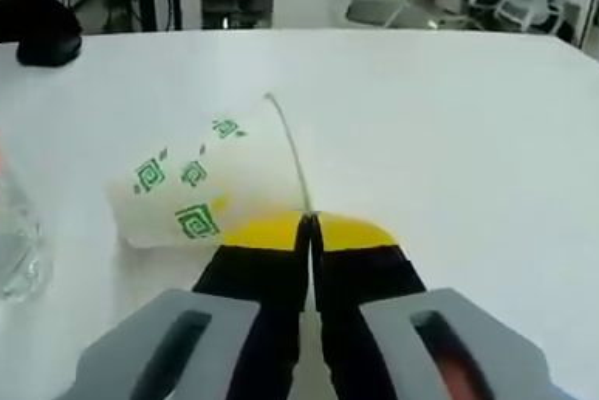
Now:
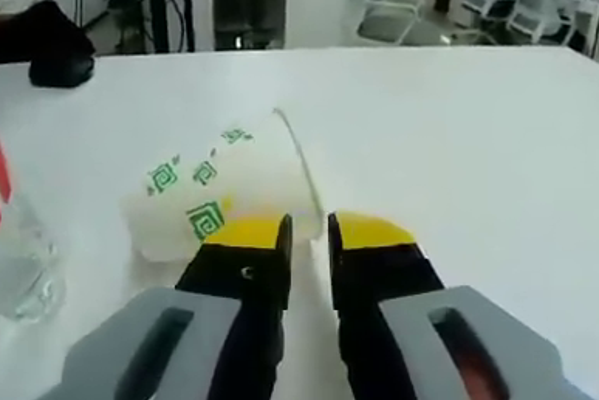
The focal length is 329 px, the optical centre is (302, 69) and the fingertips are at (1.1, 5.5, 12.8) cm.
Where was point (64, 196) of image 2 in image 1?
[51, 175]
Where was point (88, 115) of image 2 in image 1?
[76, 95]
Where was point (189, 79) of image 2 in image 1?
[177, 59]
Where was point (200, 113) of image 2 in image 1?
[188, 95]
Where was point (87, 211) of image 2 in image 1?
[74, 191]
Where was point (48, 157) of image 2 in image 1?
[36, 137]
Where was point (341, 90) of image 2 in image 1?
[331, 71]
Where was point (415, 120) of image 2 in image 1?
[406, 102]
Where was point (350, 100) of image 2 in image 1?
[340, 80]
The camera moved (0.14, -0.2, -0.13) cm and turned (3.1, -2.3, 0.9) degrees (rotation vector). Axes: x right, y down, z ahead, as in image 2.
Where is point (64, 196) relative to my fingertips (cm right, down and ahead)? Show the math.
Match in image 1: (51, 175)
Lens distortion: too large to triangulate
Depth ~ 16.8 cm
Right of the camera ~ -16.2 cm
Down from the camera ~ 8.6 cm
From the fingertips = (right, down, depth) - fingertips = (-16.2, 8.6, 16.8) - (1.1, 5.5, 12.8) = (-17.3, 3.1, 4.0) cm
If I closed now, would that point be between the fingertips? no
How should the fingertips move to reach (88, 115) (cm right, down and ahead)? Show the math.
Match in image 1: (76, 95)
Lens distortion: too large to triangulate
Depth ~ 26.6 cm
Right of the camera ~ -20.5 cm
Down from the camera ~ 4.4 cm
From the fingertips = (right, down, depth) - fingertips = (-20.5, 4.4, 26.6) - (1.1, 5.5, 12.8) = (-21.6, -1.1, 13.8) cm
If I closed now, would that point be between the fingertips? no
